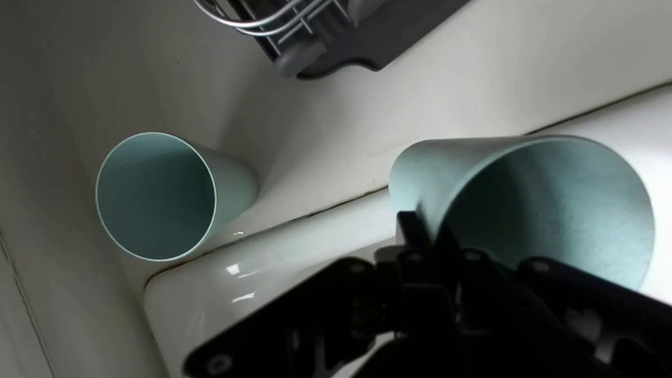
distance between the held cup seen at 579,211 and pixel 90,37: 46.1 centimetres
distance from camera to the held cup seen at 579,211: 17.0 centimetres
pixel 165,43 camera range: 41.1 centimetres
pixel 628,126 z-depth: 34.1 centimetres
closer: pixel 623,12 or pixel 67,4: pixel 623,12
which nearer pixel 90,37 vs pixel 653,92: pixel 653,92
